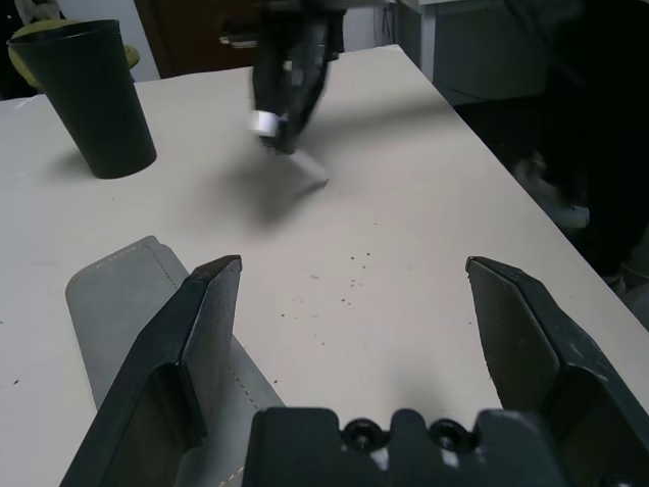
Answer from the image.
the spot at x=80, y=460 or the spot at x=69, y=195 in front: The spot at x=80, y=460
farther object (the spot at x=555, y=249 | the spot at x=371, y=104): The spot at x=371, y=104
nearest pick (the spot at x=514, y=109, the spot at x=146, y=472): The spot at x=146, y=472
